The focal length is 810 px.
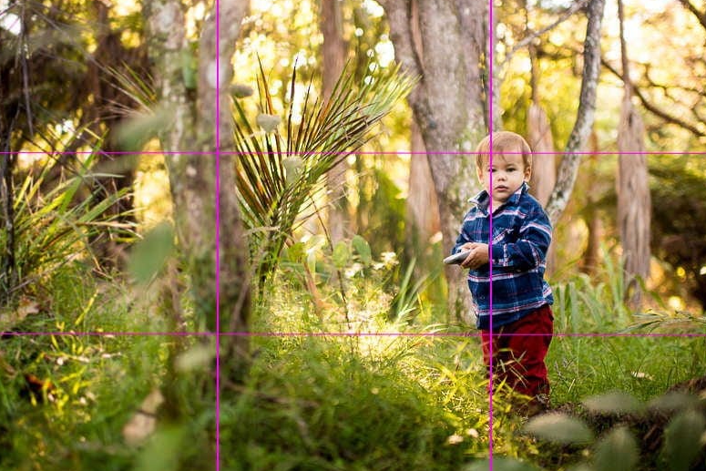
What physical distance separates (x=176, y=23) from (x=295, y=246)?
1.35 metres

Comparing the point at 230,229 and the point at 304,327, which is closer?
the point at 230,229

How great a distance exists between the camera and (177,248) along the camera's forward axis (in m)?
2.04

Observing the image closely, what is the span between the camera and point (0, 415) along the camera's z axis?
209 cm

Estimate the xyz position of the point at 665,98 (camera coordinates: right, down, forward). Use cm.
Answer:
(328, -143, 847)

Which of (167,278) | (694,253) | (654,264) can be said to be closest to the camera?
(167,278)

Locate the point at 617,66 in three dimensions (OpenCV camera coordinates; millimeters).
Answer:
(2867, -1828, 8773)

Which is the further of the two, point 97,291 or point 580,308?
point 580,308

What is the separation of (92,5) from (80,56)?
33cm

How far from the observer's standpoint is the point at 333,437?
1979mm

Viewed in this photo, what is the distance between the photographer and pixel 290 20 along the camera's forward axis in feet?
19.6

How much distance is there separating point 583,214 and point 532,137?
3971 mm

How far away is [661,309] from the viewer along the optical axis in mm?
4779

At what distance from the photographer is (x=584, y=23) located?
8083 mm

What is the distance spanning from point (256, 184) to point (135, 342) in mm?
853

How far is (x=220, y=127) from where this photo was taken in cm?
192

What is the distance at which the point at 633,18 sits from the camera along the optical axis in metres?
7.93

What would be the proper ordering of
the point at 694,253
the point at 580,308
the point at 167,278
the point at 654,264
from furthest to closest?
the point at 654,264 > the point at 694,253 > the point at 580,308 > the point at 167,278

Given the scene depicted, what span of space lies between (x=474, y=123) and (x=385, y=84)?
513 mm

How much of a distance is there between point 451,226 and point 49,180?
2.28 m

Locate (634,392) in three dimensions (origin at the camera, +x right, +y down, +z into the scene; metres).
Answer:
(1.01, 0.56, 2.89)

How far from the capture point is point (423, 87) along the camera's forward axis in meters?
3.59

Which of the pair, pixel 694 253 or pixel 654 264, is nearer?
pixel 694 253
